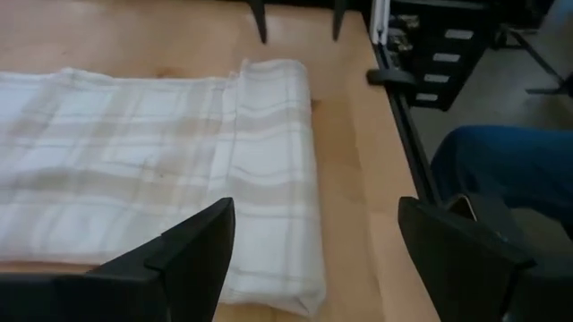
In three-dimensional space, how far apart are the surface at (349, 140) and the roll at (269, 170)? Give it in millimeters. No need to be exact. ~95 millimeters
Find the distance between the surface at (242, 276) and the surface at (134, 246). Give it in millimeters. No need to be exact. ~82 millimeters
Between the surface at (500, 26) and the surface at (392, 238), what's the distance? Give it in millimeters. No need to be exact. ~475 millimeters
Need to know the nearer one: the surface at (500, 26) or the roll at (269, 170). the roll at (269, 170)
Estimate depth: the surface at (349, 140). Give it in millimeters. No need to be exact. ~273 millimeters
what is distance of the surface at (242, 276) to the camera
Give it in millimeters. No need to be exact. ~158 millimeters
Which lies at a shorter distance from the camera: the surface at (209, 212) or the surface at (163, 244)? the surface at (163, 244)
